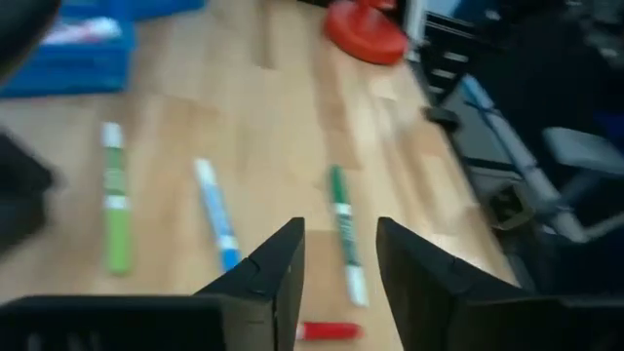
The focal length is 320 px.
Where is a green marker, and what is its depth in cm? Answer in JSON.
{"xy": [356, 283], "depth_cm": 25.5}
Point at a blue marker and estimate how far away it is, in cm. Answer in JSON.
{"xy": [211, 191], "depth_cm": 26.7}
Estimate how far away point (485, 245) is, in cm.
33.4
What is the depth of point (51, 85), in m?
0.27
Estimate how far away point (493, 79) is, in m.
2.35
